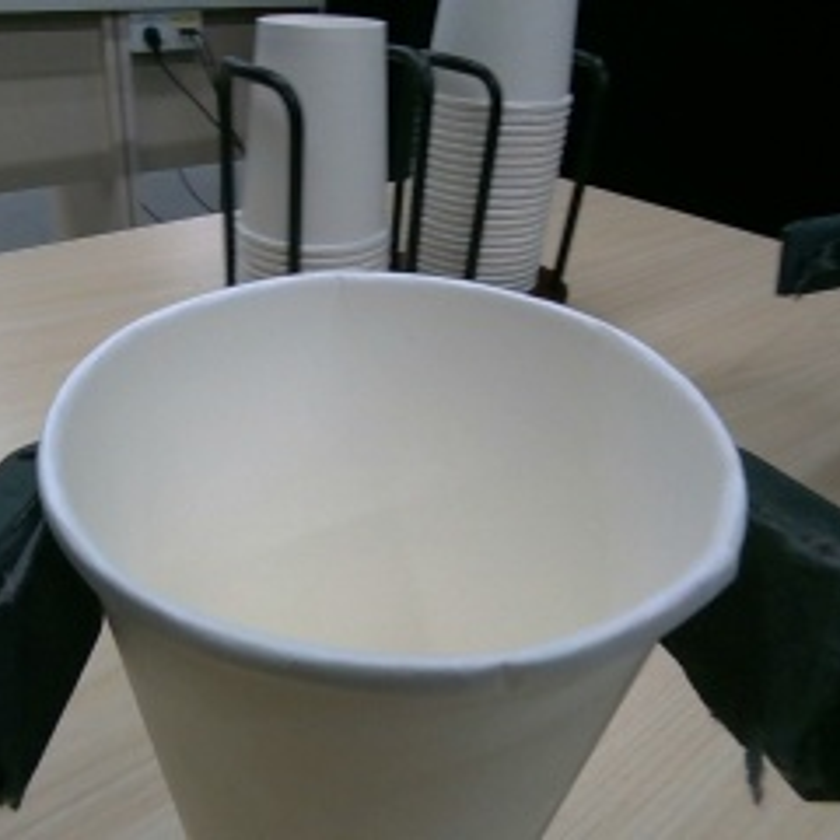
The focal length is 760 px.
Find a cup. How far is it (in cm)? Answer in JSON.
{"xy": [390, 481], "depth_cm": 10.5}
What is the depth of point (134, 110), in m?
1.676
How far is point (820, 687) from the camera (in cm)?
6.4
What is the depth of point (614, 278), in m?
0.470
